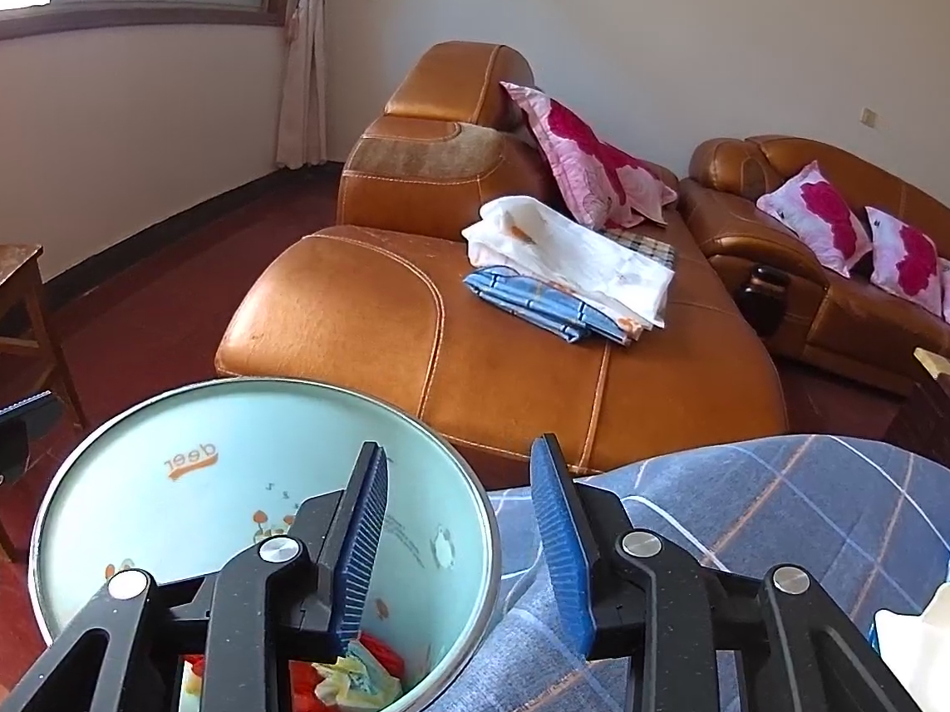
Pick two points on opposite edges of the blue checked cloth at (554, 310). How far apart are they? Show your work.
Actual span: about 27.9 cm
Edge pixels: (473, 271), (623, 344)
Span in pixels = sqrt((623 - 473)^2 + (344 - 271)^2) = 167 px
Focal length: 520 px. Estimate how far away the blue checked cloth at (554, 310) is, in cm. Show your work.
Distance = focal length * actual span / span in pixels = 520 * 27.9 / 167 = 86.9 cm
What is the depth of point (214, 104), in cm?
179.1
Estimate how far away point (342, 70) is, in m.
2.363
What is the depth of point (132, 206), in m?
1.534
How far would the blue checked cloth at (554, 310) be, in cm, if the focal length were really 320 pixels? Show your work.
Distance = focal length * actual span / span in pixels = 320 * 27.9 / 167 = 53.5 cm
